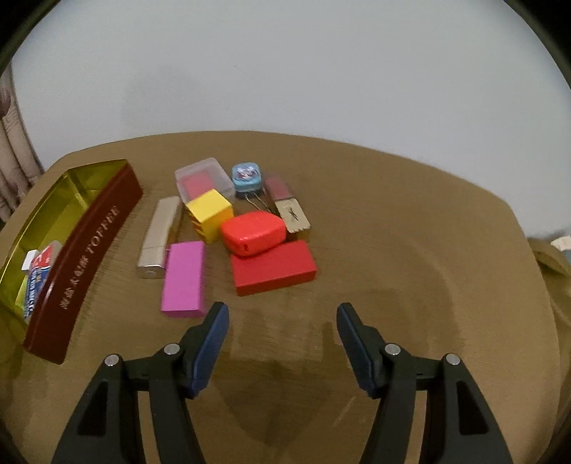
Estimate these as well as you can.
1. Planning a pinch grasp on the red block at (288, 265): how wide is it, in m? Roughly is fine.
about 0.03 m
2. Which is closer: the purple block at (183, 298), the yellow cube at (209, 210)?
the purple block
